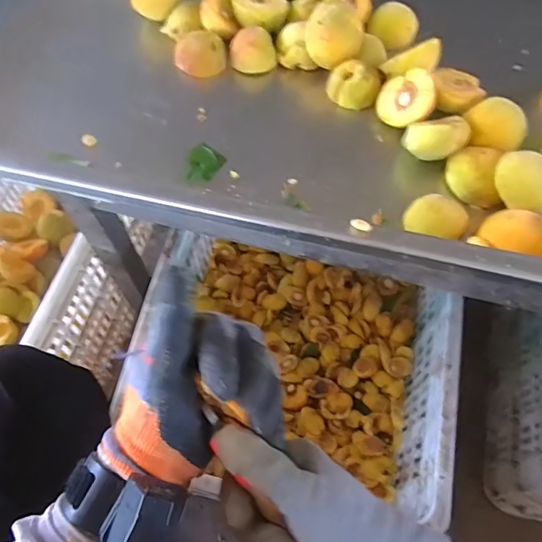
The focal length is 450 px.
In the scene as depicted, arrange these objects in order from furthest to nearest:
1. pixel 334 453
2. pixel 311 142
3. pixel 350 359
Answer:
1. pixel 350 359
2. pixel 334 453
3. pixel 311 142

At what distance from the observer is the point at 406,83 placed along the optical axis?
495mm

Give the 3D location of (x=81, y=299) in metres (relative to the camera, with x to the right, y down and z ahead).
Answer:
(-0.267, 0.041, 0.609)

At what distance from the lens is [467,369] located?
79.7 centimetres

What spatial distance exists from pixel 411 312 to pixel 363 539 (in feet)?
1.565

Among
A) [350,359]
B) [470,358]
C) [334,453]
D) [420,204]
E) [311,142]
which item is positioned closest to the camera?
[420,204]

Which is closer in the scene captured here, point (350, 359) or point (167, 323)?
point (167, 323)

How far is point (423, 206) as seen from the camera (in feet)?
1.407

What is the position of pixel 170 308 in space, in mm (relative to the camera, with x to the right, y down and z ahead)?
(-57, 22, 247)

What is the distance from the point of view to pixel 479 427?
731 mm

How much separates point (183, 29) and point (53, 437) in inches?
19.34

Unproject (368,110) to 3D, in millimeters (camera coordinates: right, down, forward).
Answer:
(104, -170, 524)

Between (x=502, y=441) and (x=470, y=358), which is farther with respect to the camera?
(x=470, y=358)

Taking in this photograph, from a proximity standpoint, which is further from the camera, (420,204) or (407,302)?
(407,302)

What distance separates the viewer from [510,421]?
0.669 m

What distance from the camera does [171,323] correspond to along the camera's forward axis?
0.810 ft

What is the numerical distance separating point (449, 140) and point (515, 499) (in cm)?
51.2

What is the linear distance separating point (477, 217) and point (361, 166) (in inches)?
4.92

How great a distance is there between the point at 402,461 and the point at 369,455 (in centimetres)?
4.3

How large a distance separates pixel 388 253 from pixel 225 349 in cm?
18.7

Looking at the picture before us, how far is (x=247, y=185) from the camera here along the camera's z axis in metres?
0.472

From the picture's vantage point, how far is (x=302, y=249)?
455mm

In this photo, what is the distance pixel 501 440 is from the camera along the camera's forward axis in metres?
0.681
